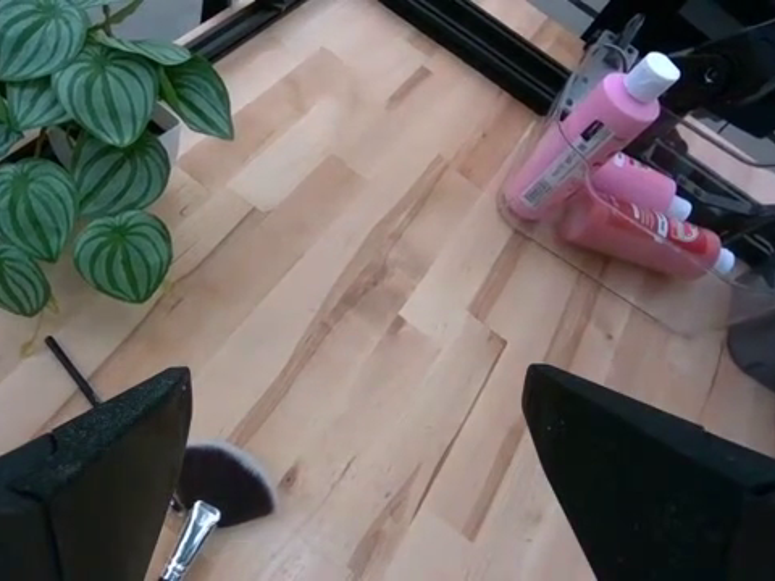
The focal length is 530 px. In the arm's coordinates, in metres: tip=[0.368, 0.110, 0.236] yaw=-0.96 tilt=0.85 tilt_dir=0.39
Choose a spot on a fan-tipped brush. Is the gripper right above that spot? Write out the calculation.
Fan-tipped brush: pixel (218, 488)
Spot straight below the gripper: (232, 503)
Error right in the image ≈ -0.009 m
Error up in the image ≈ 0.008 m
Image right, in the arm's axes = (cos(yaw), sin(yaw)) = (cos(-0.96), sin(-0.96)) = (0.574, -0.819)
Image up, in the arm's axes = (-sin(yaw), cos(yaw)) = (0.819, 0.574)
Move = error right · image right + error up · image up = -0.009 · (0.574, -0.819) + 0.008 · (0.819, 0.574) = (0.001, 0.012) m
Target = tip + move = (0.368, 0.110) + (0.001, 0.012) = (0.369, 0.122) m
Distance to move = √(0.001² + 0.012²) = 0.012 m
Lined up (within 0.02 m)? 0.012 < 0.02, so yes
